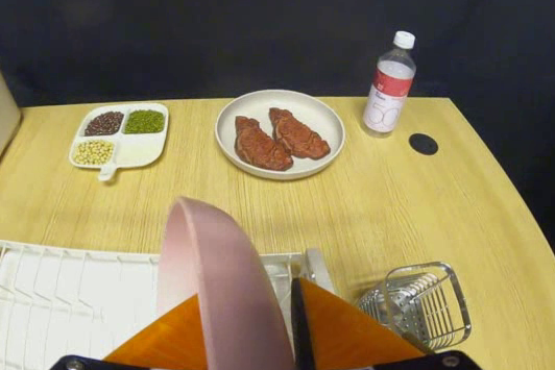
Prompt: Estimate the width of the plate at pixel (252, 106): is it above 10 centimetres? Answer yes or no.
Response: yes

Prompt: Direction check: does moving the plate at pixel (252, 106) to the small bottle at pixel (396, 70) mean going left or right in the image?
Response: right

